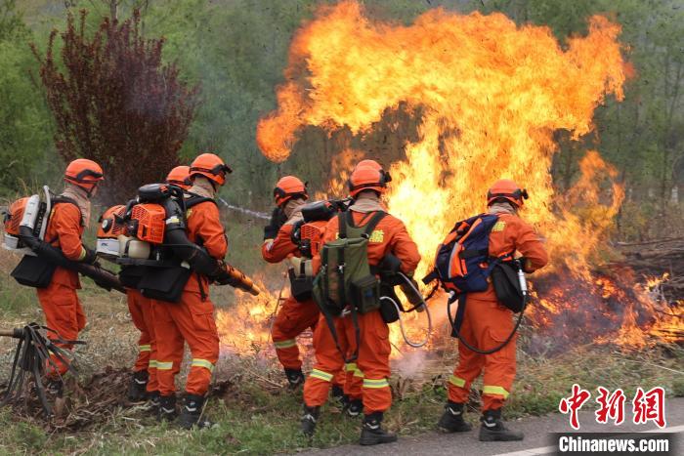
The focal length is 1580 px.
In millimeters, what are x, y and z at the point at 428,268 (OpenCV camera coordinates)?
(1011, 468, 18453)

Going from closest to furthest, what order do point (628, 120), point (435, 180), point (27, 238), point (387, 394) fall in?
point (387, 394) < point (27, 238) < point (435, 180) < point (628, 120)

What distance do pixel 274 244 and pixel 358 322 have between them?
2.46m

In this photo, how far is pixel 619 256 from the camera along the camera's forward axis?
2006 centimetres

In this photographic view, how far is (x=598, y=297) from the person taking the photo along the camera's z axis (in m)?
18.9

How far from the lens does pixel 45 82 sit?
28375 mm

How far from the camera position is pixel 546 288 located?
62.8 feet

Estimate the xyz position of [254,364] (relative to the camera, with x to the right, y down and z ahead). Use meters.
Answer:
(-0.91, 1.42, 16.34)

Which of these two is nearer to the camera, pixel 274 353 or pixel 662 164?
pixel 274 353

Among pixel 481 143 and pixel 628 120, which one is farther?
pixel 628 120

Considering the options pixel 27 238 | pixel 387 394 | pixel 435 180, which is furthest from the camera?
pixel 435 180

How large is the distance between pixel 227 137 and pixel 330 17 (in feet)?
67.0

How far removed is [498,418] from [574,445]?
2.29ft

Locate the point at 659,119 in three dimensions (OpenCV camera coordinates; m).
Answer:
(7.50, -2.57, 37.34)

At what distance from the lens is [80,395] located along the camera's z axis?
14094 millimetres

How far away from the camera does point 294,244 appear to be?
48.0 feet

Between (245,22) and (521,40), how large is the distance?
42159mm

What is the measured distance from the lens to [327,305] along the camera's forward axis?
12.7 m

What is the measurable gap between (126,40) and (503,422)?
54.0 ft

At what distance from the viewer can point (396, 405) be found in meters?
14.0

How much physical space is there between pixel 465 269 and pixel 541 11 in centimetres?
2344

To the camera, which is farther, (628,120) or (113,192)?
(628,120)

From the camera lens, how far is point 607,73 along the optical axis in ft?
64.5
